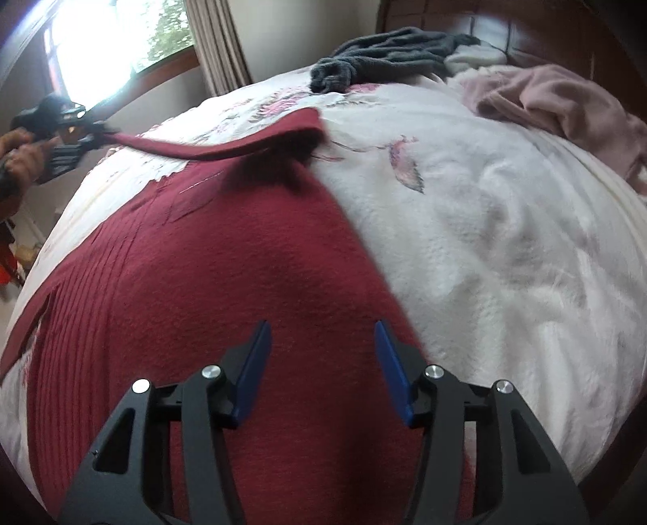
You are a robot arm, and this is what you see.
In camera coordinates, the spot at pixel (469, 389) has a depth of 7 centimetres.
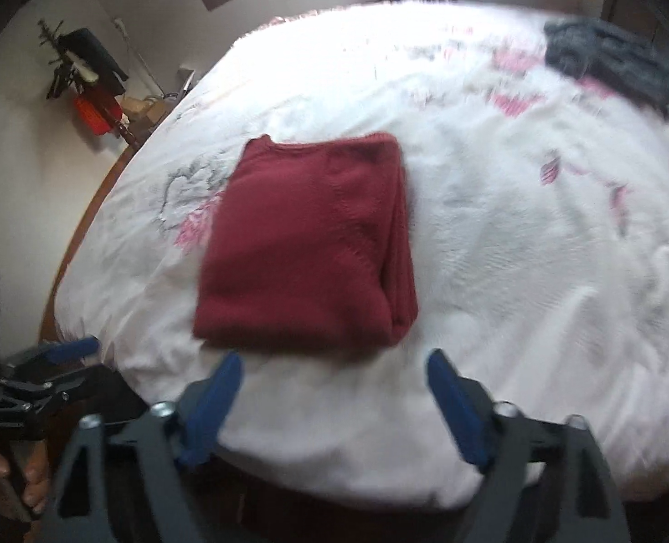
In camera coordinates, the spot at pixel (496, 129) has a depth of 35 centimetres.
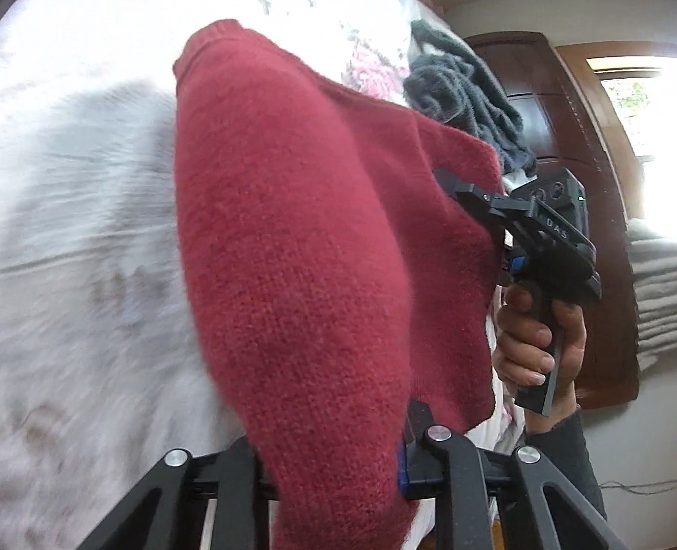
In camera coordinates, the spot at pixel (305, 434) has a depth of 7 centimetres.
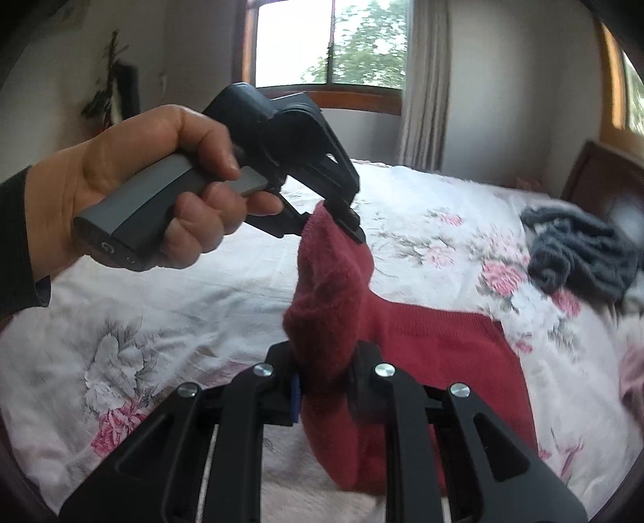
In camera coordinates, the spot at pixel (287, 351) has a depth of 9 centimetres.
